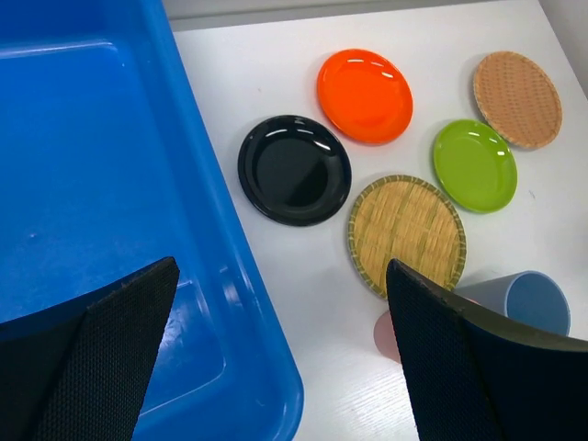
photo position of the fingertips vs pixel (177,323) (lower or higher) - higher
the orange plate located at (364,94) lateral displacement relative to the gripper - right by 4.2 in
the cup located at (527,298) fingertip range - 15.7 in
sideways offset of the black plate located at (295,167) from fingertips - right by 0.2 in
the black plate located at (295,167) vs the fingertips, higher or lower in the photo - higher
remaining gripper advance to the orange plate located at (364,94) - 15.8 in
